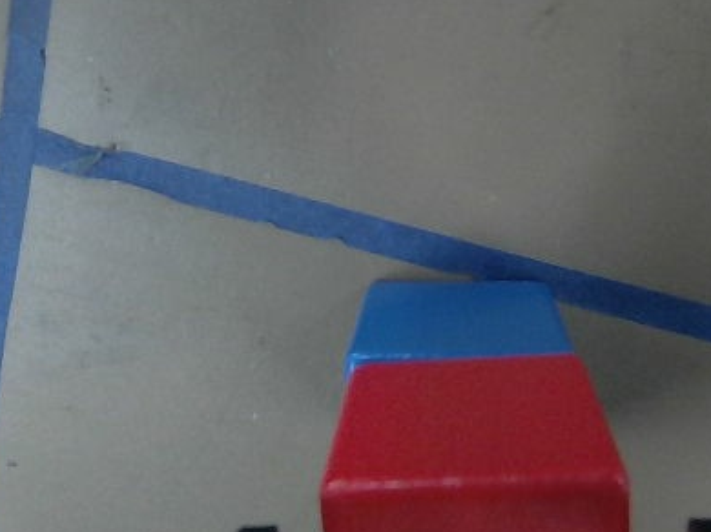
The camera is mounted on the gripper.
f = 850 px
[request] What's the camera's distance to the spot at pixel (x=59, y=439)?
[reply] 25.2cm
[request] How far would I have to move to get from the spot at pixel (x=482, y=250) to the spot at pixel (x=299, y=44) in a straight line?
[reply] 7.0cm
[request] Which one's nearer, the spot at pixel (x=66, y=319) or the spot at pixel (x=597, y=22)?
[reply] the spot at pixel (x=597, y=22)
